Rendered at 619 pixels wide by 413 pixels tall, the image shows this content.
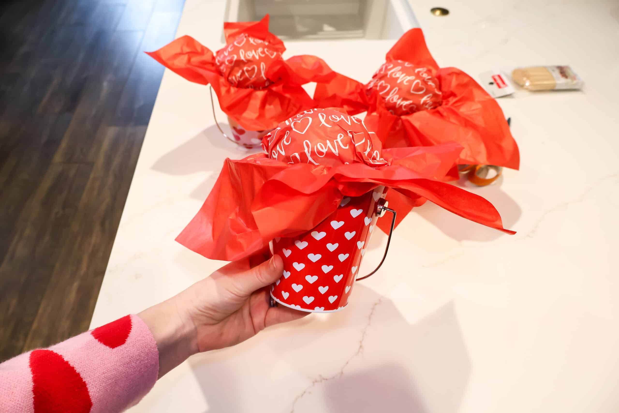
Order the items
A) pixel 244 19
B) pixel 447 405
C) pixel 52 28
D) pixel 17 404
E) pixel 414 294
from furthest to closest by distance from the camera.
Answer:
1. pixel 52 28
2. pixel 244 19
3. pixel 414 294
4. pixel 447 405
5. pixel 17 404

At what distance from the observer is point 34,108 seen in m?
1.57

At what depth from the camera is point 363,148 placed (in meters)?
0.36

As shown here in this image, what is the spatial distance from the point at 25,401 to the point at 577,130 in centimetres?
96

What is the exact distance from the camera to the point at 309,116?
372 millimetres

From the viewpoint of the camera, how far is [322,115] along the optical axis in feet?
1.21

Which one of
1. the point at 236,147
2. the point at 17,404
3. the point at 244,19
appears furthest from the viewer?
the point at 244,19

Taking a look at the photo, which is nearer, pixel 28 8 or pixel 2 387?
pixel 2 387

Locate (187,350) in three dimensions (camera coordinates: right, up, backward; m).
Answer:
(-0.15, -0.18, -0.45)

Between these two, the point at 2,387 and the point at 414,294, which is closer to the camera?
the point at 2,387

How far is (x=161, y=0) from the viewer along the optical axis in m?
2.11

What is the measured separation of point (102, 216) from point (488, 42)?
130 cm

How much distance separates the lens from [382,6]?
3.68ft

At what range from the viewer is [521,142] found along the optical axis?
28.3 inches

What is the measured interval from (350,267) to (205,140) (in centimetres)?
44

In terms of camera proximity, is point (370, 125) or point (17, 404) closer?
point (17, 404)

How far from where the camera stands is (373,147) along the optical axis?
380mm

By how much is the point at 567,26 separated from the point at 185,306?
3.87 ft

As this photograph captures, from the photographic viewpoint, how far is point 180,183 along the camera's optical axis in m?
0.64

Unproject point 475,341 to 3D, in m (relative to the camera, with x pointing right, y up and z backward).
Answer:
(0.22, -0.18, -0.48)

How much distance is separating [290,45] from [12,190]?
1158mm

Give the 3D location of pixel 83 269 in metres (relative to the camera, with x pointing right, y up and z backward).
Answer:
(-0.70, -0.20, -1.13)

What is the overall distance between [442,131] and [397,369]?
33cm
